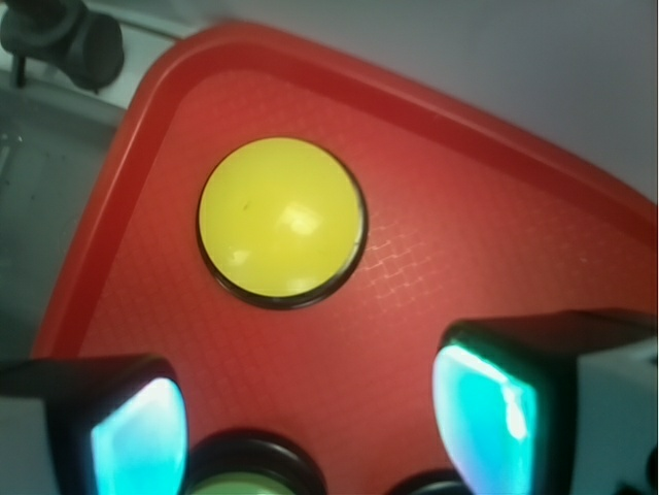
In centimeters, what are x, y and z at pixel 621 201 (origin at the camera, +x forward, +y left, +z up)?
(17.4, -17.2, 2.8)

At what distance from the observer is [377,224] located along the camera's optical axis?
182 mm

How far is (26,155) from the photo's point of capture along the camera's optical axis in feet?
0.783

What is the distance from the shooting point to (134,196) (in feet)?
0.575

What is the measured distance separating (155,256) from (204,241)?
48 millimetres

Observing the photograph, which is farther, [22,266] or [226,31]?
[22,266]

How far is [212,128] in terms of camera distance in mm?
180

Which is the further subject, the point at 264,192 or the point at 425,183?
the point at 425,183

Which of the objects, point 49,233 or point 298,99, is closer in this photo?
point 298,99

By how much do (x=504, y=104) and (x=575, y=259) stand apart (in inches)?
3.78

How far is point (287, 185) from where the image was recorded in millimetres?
145

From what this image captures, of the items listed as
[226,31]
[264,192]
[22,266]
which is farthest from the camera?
[22,266]

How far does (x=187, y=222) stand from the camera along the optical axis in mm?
179

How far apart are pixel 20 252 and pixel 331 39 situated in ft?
0.870

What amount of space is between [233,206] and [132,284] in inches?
3.13

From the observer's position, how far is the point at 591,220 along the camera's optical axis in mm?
185

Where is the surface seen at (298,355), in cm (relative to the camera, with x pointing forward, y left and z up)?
(17.8, 0.8, -5.4)

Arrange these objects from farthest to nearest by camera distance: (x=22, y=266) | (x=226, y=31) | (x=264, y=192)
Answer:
(x=22, y=266) > (x=226, y=31) > (x=264, y=192)

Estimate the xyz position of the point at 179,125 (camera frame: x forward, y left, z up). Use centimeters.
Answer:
(18.0, 7.2, 6.8)

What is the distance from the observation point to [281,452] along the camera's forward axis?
166mm

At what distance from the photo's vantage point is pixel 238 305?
178mm

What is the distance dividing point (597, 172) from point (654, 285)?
3.28 inches

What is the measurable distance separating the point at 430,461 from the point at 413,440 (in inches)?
0.62
